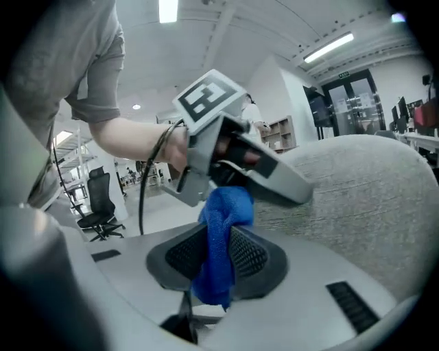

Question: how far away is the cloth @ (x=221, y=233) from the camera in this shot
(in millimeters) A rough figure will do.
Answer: From the look of it, the cloth @ (x=221, y=233) is 85 mm from the camera.

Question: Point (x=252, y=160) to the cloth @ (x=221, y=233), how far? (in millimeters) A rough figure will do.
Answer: The straight-line distance between point (x=252, y=160) and the cloth @ (x=221, y=233) is 76 mm.

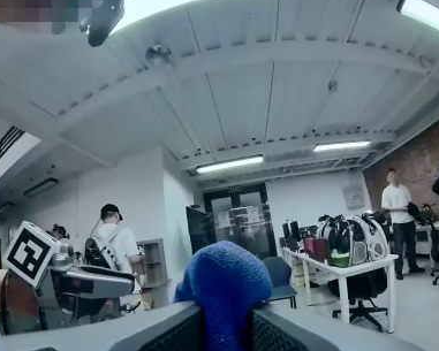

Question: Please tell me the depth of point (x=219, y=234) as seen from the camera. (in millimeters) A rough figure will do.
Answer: From the viewpoint of this photo, point (x=219, y=234) is 4671 mm away.

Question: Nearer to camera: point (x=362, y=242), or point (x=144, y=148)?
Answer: Between point (x=362, y=242) and point (x=144, y=148), the one closer to the camera is point (x=362, y=242).

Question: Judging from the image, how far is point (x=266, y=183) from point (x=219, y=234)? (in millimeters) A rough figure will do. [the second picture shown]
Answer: A string stretched from point (x=266, y=183) to point (x=219, y=234) would measure 1955 mm.

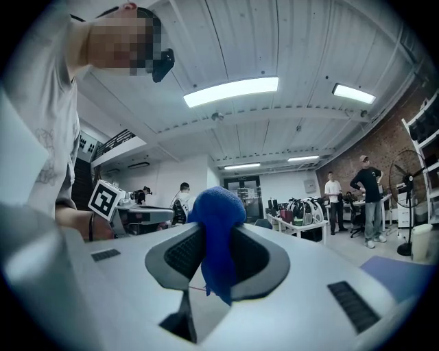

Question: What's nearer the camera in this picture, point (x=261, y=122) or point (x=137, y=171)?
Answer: Comparing point (x=261, y=122) and point (x=137, y=171), the smaller distance from the camera belongs to point (x=261, y=122).

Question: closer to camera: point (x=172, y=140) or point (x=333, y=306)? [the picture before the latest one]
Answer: Between point (x=172, y=140) and point (x=333, y=306), the lens is nearest to point (x=333, y=306).

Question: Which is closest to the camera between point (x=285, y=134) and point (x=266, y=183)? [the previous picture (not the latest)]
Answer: Of point (x=285, y=134) and point (x=266, y=183), the lower depth value goes to point (x=285, y=134).

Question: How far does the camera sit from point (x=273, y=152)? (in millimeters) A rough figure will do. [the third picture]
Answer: Seen from the camera, point (x=273, y=152) lies at a depth of 3431 mm.

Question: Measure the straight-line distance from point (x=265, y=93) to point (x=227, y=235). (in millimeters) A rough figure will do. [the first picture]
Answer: From point (x=265, y=93) to point (x=227, y=235) it is 2946 mm.

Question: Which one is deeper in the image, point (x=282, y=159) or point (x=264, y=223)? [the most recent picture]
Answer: Out of point (x=264, y=223) and point (x=282, y=159), the one further from the camera is point (x=282, y=159).

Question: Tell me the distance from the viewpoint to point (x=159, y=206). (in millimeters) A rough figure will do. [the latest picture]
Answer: Point (x=159, y=206) is at a depth of 3144 mm.

